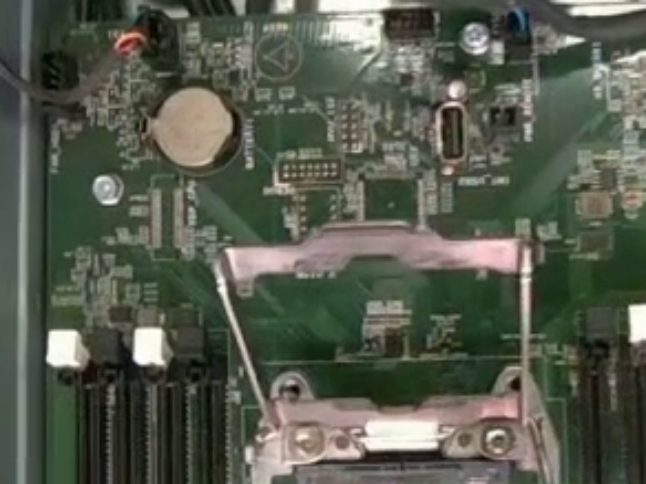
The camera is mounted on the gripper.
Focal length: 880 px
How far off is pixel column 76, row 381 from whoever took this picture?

~0.222 m.

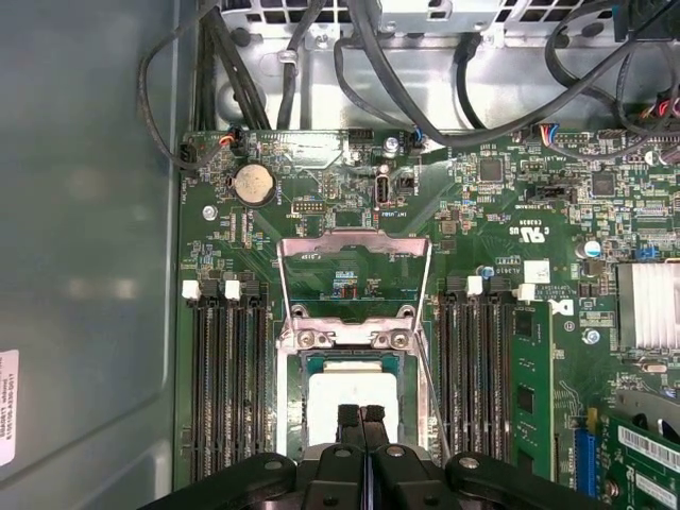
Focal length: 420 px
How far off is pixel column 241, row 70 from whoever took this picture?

~0.231 m.

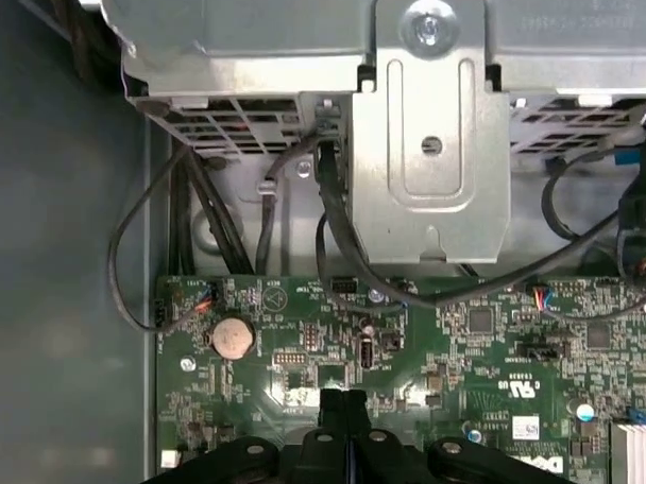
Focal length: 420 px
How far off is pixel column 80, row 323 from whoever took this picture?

~0.149 m.

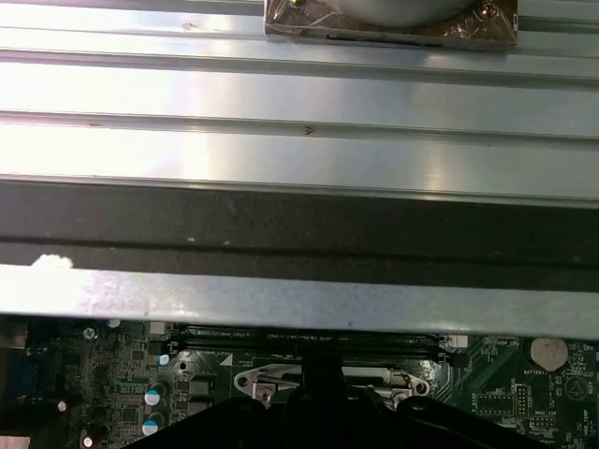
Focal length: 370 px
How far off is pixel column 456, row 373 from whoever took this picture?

~0.197 m.

